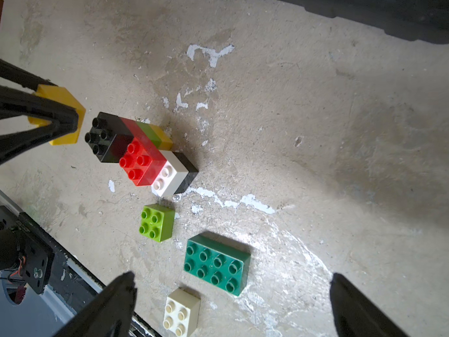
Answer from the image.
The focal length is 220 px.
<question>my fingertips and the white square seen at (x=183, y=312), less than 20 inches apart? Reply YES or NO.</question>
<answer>YES</answer>
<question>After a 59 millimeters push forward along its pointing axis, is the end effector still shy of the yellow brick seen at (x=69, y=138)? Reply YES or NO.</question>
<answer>YES</answer>
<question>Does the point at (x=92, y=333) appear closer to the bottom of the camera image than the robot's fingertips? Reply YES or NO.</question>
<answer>YES</answer>
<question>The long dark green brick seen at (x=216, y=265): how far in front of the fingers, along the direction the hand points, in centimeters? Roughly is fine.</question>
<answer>~8 centimeters</answer>
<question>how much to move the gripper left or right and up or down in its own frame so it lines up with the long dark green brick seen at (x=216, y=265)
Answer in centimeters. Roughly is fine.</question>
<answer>left 1 centimeter; down 9 centimeters</answer>
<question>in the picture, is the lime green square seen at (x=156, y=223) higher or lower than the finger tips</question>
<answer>higher</answer>
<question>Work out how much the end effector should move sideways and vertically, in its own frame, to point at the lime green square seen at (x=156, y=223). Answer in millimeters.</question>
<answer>left 80 millimeters, down 77 millimeters</answer>
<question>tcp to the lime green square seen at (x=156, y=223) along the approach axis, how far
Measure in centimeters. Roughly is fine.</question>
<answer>~13 centimeters</answer>
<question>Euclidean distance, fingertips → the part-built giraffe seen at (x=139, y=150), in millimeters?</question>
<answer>~153 millimeters</answer>
